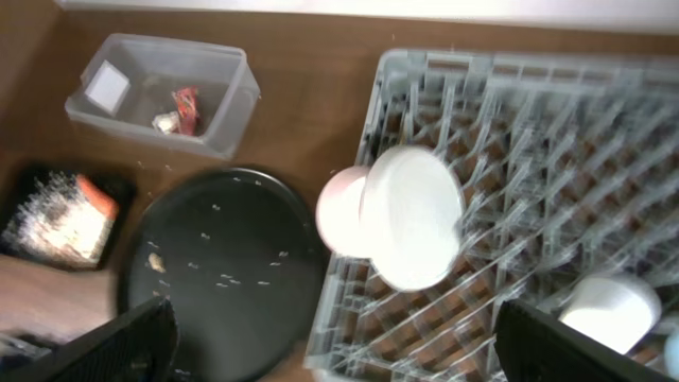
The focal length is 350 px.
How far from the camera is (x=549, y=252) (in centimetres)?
47.1

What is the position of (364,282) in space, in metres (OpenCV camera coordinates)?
(0.041, 0.135, 0.504)

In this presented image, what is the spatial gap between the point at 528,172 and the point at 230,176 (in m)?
0.488

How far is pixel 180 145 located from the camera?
2.042 feet

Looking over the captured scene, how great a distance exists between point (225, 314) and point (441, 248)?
1.140ft

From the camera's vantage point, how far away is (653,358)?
0.412 meters

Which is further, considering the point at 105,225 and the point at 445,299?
the point at 105,225

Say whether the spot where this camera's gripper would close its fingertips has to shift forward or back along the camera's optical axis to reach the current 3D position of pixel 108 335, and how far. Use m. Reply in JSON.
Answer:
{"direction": "back", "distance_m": 0.026}

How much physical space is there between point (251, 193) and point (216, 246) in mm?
106

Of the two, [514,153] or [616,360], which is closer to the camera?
[616,360]

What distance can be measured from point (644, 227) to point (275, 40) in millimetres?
712

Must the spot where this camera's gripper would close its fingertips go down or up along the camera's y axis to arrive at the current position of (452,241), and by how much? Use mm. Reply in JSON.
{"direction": "down", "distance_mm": 24}

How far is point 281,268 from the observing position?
540mm

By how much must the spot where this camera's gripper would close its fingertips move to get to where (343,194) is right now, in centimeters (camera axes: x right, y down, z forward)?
(0.8, -3.0, 30.5)

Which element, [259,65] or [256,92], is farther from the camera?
[259,65]

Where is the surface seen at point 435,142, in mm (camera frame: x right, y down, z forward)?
(161, -78, 561)

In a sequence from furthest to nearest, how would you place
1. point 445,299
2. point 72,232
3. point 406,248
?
point 72,232
point 445,299
point 406,248

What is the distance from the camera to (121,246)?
613 millimetres

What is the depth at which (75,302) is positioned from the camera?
589mm

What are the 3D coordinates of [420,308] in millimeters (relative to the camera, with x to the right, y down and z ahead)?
(118, 165, 482)

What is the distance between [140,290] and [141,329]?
587 millimetres

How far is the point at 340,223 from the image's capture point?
1.318 feet

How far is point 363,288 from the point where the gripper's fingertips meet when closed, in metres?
0.422

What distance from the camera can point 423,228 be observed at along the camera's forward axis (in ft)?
1.239

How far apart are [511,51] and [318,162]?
401mm

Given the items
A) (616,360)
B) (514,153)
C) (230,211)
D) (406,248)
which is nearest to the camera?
(616,360)

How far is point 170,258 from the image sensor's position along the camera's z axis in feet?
1.916
